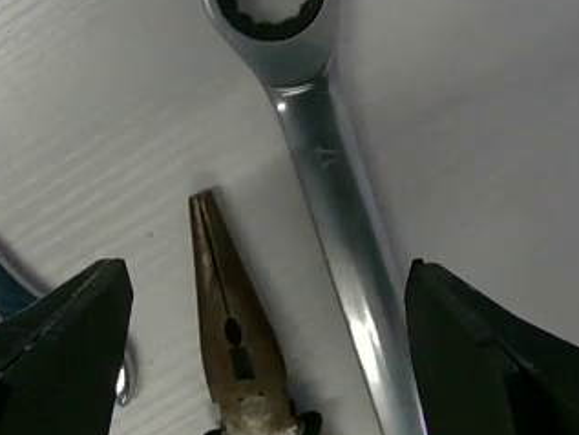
Question: Which is the more faraway one, the point at (x=320, y=68) or the point at (x=229, y=428)?
Answer: The point at (x=229, y=428)

Question: camera to the point at (x=258, y=240) distance pls
No need to be exact.
Answer: 19cm

Question: From the point at (x=258, y=240), how far is the point at (x=514, y=231)? No need to be exact.
Answer: 7cm

Question: How far does the camera sit from the point at (x=302, y=353)? No need to be exact.
Answer: 20cm

Question: Compute the depth of the point at (x=163, y=127) in camera coordinates. No need to be exact.
Answer: 18cm

Question: What distance is the point at (x=126, y=223) from the camera at? No need to be exact.
Answer: 19cm

Question: camera to the point at (x=514, y=231) distance pls
No need to be exact.
Answer: 19cm

Question: Estimate the distance that separates the point at (x=163, y=127) and the point at (x=320, y=68). No need to be exact.
Answer: 4cm

